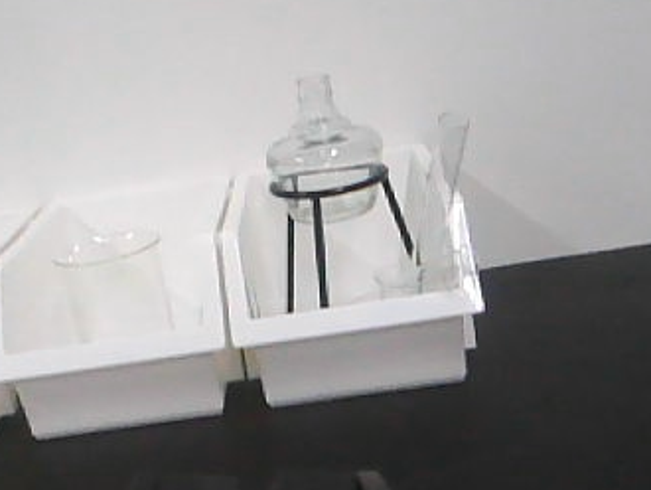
measured depth of the black tripod @ (326, 180) - 63.2 centimeters
measured depth of the point at (545, 396) - 59.4 centimeters
measured depth of the point at (413, 473) - 52.8 centimeters
measured depth of the point at (356, 330) - 59.0 centimeters
measured depth of the point at (630, 74) - 79.3 centimeters
